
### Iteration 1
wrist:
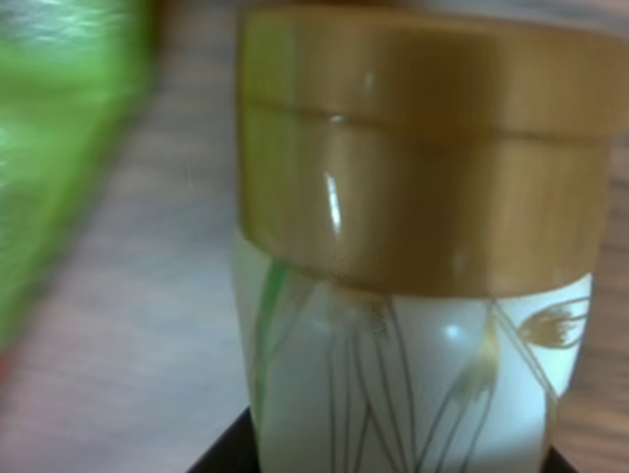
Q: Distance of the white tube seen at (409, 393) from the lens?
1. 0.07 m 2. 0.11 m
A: 1. 0.07 m

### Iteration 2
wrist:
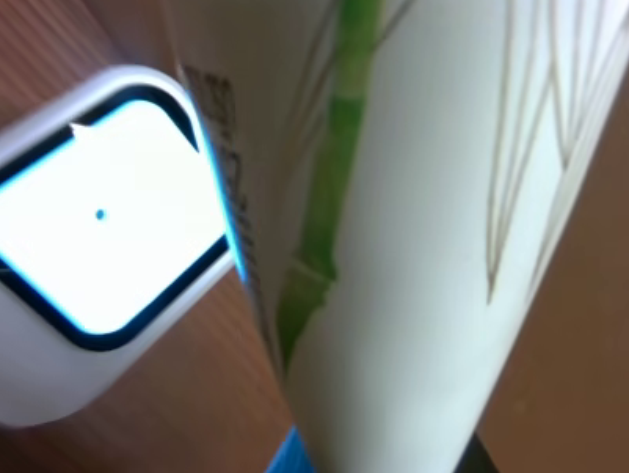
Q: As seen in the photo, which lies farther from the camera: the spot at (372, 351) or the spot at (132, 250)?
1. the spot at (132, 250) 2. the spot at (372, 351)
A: 1. the spot at (132, 250)
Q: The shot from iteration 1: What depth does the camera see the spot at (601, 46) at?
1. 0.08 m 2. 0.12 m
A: 1. 0.08 m
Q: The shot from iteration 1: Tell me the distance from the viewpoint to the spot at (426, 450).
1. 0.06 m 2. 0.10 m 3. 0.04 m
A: 1. 0.06 m
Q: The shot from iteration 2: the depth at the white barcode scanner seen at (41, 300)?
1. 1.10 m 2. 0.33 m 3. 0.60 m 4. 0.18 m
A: 4. 0.18 m
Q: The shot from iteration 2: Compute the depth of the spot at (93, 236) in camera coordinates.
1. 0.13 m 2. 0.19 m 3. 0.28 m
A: 2. 0.19 m
